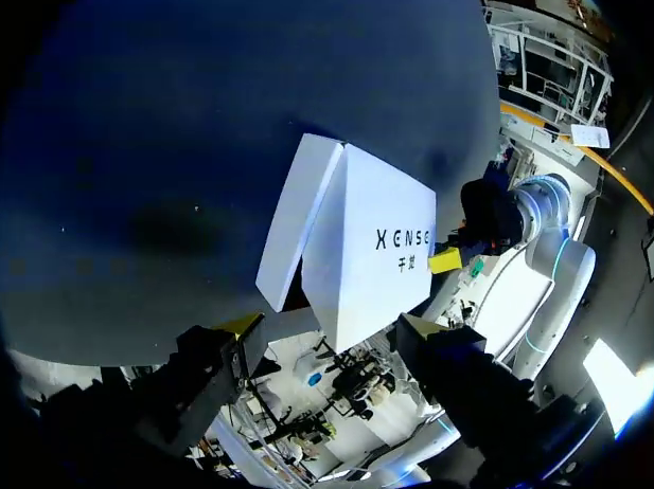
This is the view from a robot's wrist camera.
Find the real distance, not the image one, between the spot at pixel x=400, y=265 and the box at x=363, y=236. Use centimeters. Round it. 7 cm.
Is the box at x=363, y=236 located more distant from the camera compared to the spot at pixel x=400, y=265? No.
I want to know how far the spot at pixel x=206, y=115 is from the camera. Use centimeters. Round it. 10 cm.
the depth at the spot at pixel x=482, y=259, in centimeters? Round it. 359 cm.
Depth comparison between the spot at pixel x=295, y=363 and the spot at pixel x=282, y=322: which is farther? The spot at pixel x=295, y=363.
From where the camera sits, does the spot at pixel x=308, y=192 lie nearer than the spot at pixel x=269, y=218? Yes.
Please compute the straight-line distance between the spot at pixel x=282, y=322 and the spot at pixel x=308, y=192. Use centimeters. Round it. 19 cm.
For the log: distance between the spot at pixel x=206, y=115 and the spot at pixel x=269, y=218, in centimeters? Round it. 9 cm.
